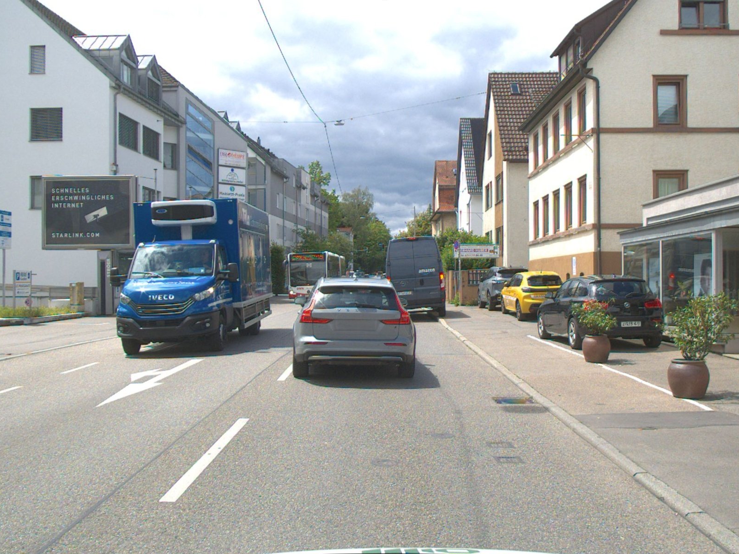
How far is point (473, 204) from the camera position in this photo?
5533cm

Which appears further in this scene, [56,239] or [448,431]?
[56,239]

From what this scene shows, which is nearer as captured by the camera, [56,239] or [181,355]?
[181,355]

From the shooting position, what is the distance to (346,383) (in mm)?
10770

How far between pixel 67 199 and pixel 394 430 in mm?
26403

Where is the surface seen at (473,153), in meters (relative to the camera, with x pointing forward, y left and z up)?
(57.42, -8.04, 9.09)

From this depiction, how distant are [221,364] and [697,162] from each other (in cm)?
1725

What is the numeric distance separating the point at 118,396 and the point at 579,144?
19.5m

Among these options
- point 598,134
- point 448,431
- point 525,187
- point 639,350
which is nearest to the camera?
point 448,431

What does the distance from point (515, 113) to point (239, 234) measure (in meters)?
27.8

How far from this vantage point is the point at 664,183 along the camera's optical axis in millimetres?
23651

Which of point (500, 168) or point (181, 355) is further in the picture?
point (500, 168)

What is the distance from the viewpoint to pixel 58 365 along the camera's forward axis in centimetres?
1348

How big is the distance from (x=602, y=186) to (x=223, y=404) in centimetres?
1740

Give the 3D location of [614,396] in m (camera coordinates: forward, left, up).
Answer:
(9.33, -3.07, -1.43)

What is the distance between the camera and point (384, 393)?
9987 millimetres

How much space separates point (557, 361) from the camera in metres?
13.1

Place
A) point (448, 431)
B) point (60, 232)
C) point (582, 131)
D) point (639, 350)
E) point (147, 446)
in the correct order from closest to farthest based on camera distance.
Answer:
point (147, 446)
point (448, 431)
point (639, 350)
point (582, 131)
point (60, 232)

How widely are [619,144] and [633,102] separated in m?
1.33

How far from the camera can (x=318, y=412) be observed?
331 inches

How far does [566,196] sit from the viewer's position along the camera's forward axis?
2696 centimetres

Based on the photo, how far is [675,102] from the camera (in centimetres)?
2359

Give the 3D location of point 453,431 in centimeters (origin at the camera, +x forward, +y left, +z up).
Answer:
(757, -86, -150)
